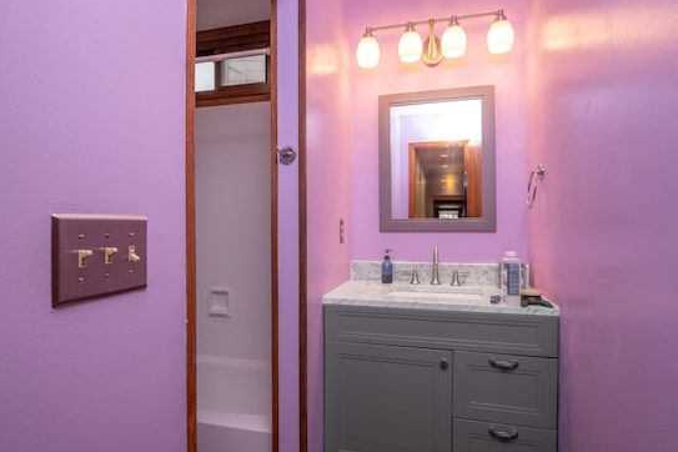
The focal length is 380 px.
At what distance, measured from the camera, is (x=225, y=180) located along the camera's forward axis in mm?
2149

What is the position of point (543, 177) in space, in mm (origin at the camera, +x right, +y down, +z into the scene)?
(917, -217, 1687)

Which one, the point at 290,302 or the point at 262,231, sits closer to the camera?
the point at 290,302

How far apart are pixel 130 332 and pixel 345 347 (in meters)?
1.23

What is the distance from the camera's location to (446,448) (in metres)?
1.62

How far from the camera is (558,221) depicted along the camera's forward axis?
1457 millimetres

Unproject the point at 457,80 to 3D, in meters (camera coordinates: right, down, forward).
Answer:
(0.66, -0.81, 2.08)

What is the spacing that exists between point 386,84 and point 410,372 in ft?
5.13

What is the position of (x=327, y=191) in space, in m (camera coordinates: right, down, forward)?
(-0.05, -0.16, 1.79)

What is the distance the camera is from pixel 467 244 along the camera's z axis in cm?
210

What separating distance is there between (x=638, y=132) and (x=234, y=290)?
75.7 inches

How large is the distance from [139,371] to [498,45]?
2.07m

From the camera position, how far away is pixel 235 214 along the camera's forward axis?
215cm

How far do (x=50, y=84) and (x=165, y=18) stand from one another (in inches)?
11.1

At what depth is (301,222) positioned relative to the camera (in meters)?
1.47

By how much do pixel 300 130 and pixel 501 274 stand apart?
124 cm

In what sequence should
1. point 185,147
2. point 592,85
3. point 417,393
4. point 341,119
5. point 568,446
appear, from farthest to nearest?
point 341,119
point 417,393
point 568,446
point 592,85
point 185,147

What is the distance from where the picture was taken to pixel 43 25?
46 centimetres

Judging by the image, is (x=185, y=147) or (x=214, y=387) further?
(x=214, y=387)

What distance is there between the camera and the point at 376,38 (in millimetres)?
2193

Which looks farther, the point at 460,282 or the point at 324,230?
the point at 460,282

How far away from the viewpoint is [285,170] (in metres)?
1.47

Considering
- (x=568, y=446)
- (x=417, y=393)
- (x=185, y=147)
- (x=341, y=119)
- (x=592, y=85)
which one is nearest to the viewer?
(x=185, y=147)
